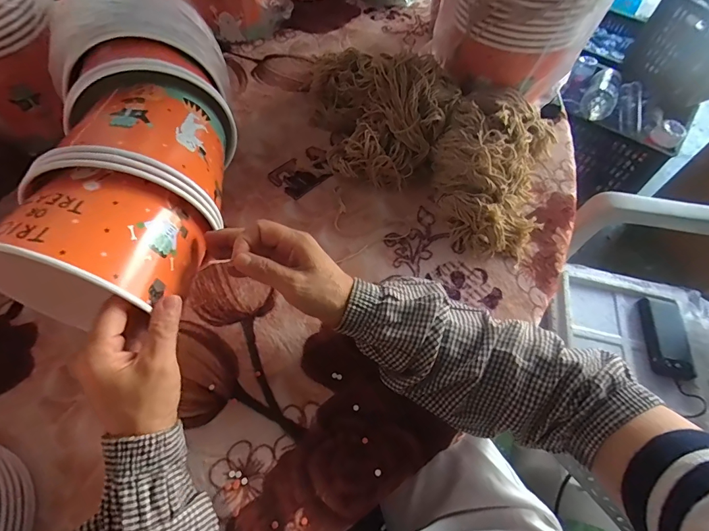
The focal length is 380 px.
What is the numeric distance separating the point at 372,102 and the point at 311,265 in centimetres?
27.7

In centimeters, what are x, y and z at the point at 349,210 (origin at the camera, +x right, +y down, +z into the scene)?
(-0.7, -6.9, 47.7)

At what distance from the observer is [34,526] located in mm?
310

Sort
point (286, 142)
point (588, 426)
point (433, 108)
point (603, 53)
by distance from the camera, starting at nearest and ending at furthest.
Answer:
1. point (588, 426)
2. point (433, 108)
3. point (286, 142)
4. point (603, 53)

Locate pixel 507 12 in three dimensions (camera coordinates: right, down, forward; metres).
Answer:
(0.164, -0.271, 0.406)

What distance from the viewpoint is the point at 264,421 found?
35.2 centimetres

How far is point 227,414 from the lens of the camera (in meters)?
0.357

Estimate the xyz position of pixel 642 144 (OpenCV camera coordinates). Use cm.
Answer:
(93.4, -39.3, 123.2)

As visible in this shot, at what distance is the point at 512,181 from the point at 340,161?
211mm

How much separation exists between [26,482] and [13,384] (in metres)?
0.097

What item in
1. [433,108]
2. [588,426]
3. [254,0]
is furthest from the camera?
[254,0]

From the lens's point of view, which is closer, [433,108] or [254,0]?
[433,108]

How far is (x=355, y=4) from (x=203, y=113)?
19.52 inches

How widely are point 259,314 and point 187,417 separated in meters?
0.116

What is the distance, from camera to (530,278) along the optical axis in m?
0.432

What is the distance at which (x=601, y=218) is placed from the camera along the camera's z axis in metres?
0.764

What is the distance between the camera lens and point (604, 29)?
159.6cm

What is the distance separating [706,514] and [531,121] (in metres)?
0.415

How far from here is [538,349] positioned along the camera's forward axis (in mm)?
327

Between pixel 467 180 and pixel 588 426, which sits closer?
pixel 588 426

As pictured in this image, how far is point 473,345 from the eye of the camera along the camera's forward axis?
33.0 cm

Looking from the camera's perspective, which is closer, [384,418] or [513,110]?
[384,418]

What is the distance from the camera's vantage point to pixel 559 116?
577mm
